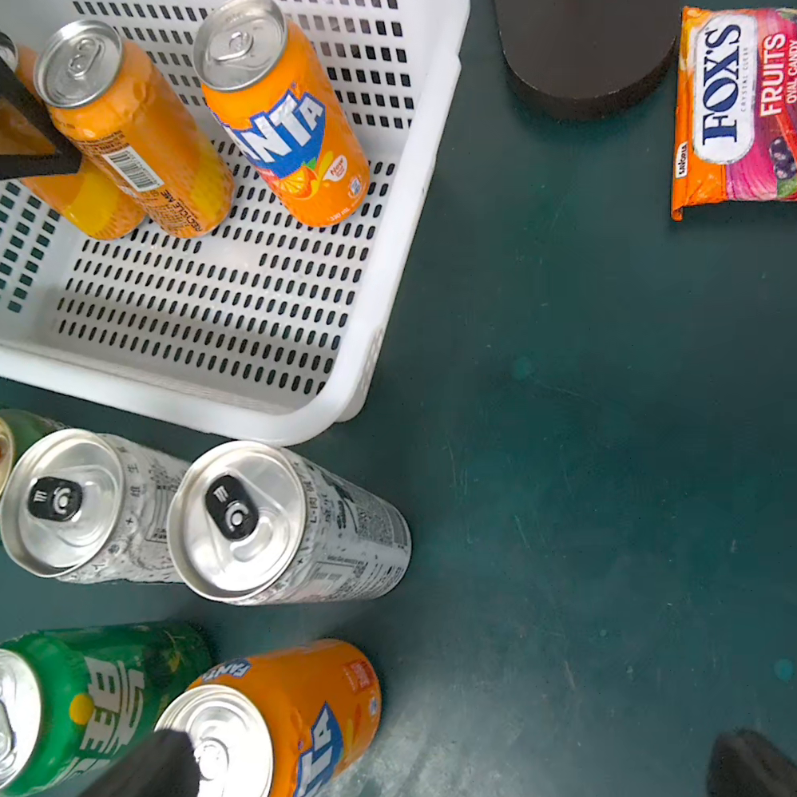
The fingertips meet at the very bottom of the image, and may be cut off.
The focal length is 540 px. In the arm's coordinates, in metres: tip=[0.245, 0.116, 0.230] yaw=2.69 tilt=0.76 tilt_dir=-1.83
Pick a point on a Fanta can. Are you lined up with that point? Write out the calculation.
Fanta can: pixel (290, 123)
Spot straight below the gripper: (509, 672)
Gap right in the picture ≈ -0.108 m
Gap up in the picture ≈ 0.271 m
Picture right, in the arm's axes = (cos(yaw), sin(yaw)) = (cos(2.69), sin(2.69)) = (-0.900, 0.436)
Picture up, in the arm's axes = (-sin(yaw), cos(yaw)) = (-0.436, -0.900)
Move = gap right × picture right + gap up × picture up = -0.108 × (-0.900, 0.436) + 0.271 × (-0.436, -0.900) = (-0.021, -0.291) m
Goal = tip + move = (0.245, 0.116) + (-0.021, -0.291) = (0.224, -0.175) m
Distance to move = √((-0.021)² + (-0.291)²) = 0.292 m
Lined up (within 0.02 m)? 0.292 ≥ 0.02, so no
